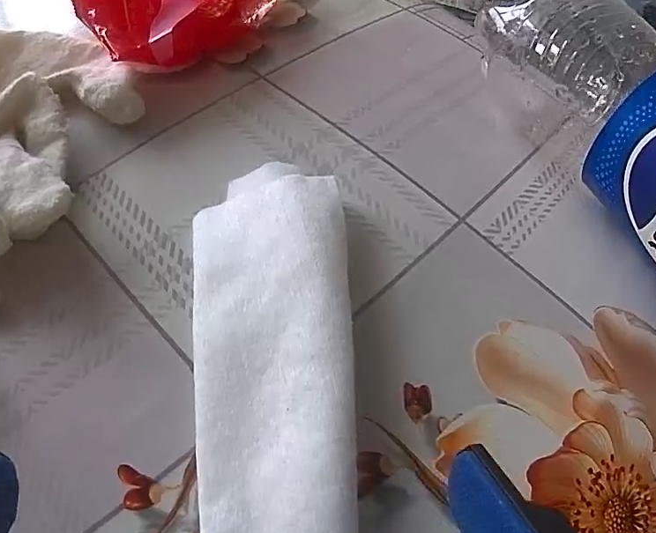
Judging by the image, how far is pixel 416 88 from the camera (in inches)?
8.64

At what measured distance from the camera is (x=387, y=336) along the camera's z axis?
153 mm

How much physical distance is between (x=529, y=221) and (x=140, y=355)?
0.137 metres

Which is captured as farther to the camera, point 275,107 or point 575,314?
point 275,107

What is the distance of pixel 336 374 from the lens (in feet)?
0.421

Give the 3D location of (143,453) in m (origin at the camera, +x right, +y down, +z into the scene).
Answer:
(-0.046, 0.048, 0.126)

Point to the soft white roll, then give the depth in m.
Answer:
(277,442), 0.121 m

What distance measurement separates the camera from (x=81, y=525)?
11.4 cm

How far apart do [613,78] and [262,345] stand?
13.7 cm

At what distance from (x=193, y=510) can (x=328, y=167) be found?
0.395ft

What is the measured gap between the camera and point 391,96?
0.215 m

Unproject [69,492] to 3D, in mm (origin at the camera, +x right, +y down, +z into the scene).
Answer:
(-64, 58, 118)

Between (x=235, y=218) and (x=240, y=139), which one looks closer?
(x=235, y=218)

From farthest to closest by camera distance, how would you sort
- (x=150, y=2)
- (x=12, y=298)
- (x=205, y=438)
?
(x=150, y=2) > (x=12, y=298) > (x=205, y=438)

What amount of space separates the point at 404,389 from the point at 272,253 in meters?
0.052

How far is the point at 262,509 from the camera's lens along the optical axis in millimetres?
111

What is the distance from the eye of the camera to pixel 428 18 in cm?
25.8

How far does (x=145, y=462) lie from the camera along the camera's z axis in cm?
12.5
